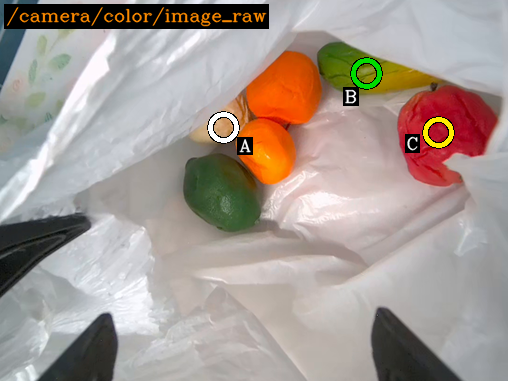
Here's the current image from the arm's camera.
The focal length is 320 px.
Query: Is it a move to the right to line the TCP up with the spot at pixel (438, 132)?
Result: Yes
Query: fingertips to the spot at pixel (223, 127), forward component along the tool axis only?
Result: 22.9 cm
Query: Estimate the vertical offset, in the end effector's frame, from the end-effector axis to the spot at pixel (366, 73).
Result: Up 1.2 cm
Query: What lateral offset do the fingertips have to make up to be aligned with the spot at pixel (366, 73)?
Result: Right 11.8 cm
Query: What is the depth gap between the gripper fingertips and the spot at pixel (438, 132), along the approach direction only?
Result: 14.5 cm
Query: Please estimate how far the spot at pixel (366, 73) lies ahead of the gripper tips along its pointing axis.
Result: 21.7 cm
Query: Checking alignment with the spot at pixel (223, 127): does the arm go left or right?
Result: Left
